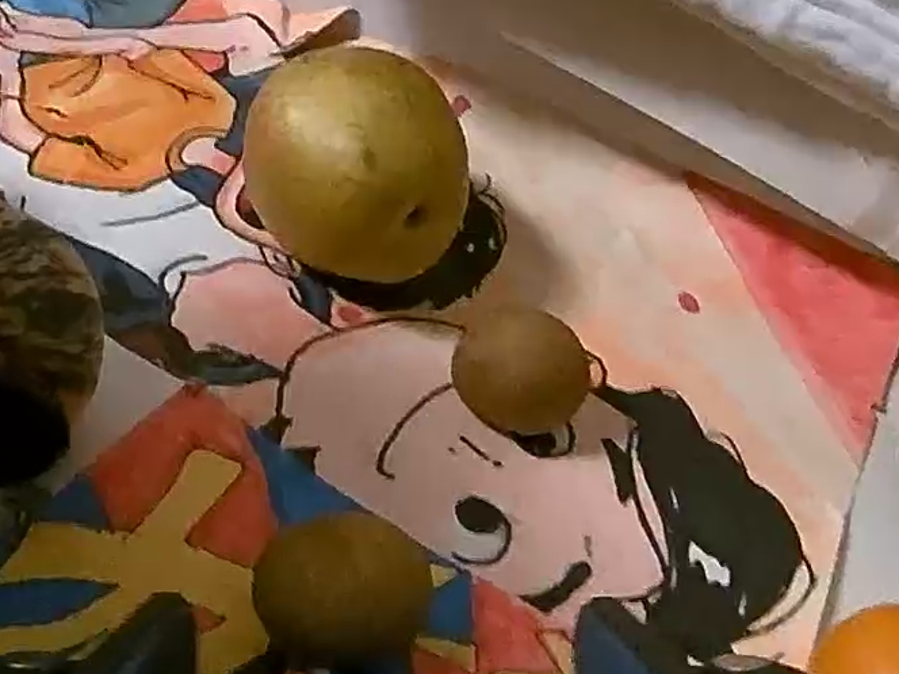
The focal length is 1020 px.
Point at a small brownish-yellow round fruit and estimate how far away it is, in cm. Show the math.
Position in the image: (340, 588)
Edge pixels: (252, 590), (431, 590)
Size in the image = 431 - 252 = 179 px
Real size ≈ 3.0 cm
Distance from the camera = focal length * real size / size in the image = 1020 * 3.0 / 179 = 17.1 cm
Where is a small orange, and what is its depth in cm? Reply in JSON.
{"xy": [888, 648], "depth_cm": 16.0}
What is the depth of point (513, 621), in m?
0.184
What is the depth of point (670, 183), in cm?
28.8
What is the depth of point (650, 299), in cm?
26.8
